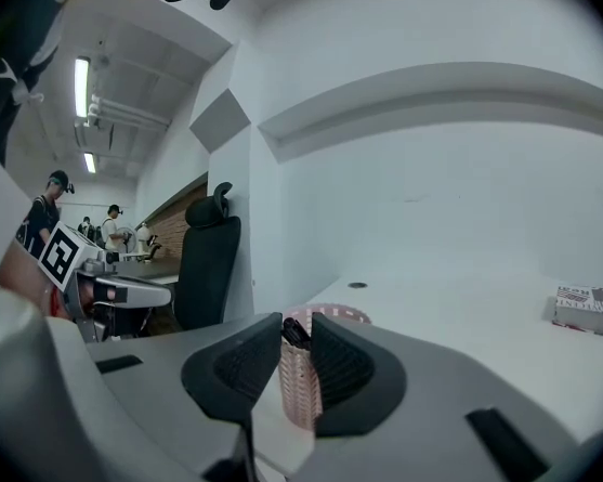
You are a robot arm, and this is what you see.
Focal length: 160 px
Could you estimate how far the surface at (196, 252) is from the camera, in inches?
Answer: Approx. 25.5 in.
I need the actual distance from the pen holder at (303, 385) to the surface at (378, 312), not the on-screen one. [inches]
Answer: Approx. 11.3 in.
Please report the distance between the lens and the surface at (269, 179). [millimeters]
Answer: Approx. 760 mm.
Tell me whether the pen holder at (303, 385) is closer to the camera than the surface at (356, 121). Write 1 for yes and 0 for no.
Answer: 1
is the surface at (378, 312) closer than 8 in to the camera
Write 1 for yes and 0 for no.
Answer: 0
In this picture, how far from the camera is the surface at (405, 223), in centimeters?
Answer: Approx. 52.8 cm.
